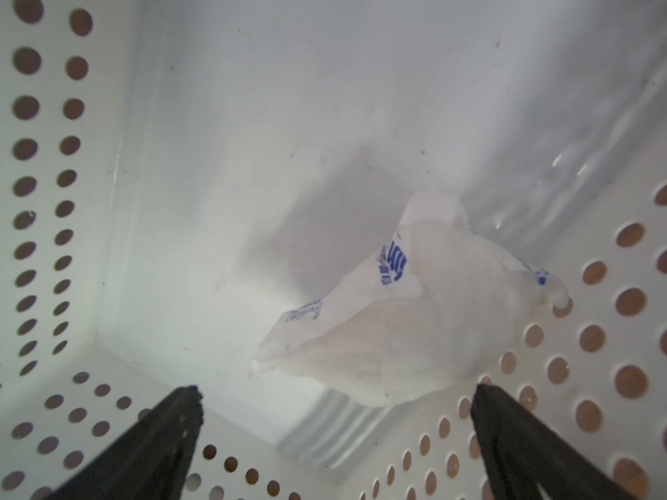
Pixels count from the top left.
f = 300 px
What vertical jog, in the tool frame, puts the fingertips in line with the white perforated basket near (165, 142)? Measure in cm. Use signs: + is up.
6.2

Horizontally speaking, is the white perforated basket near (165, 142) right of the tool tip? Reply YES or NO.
NO

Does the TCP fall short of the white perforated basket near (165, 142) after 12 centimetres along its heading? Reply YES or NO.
NO

